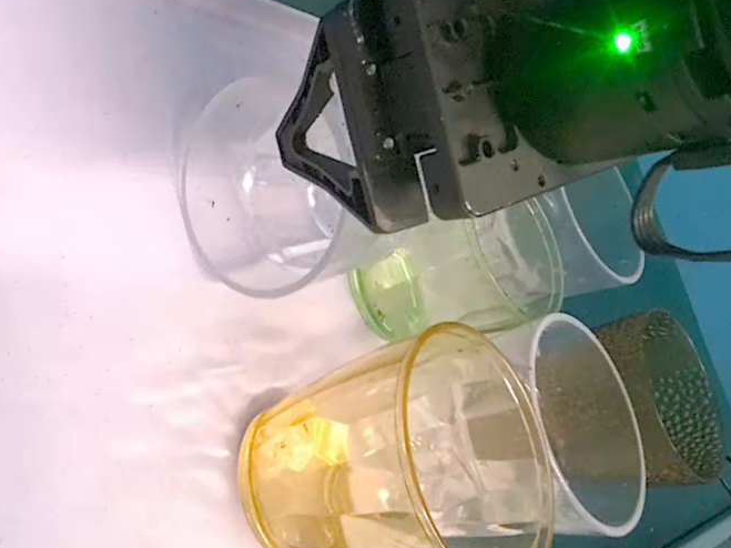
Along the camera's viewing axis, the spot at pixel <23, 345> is 236 millimetres out.
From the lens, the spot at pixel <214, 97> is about 338 millimetres away.
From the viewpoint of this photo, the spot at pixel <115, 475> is 253 millimetres away.
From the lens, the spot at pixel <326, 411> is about 274 millimetres away.
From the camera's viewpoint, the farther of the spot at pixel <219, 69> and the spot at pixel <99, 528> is the spot at pixel <219, 69>.
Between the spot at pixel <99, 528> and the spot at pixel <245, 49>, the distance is 225 millimetres.
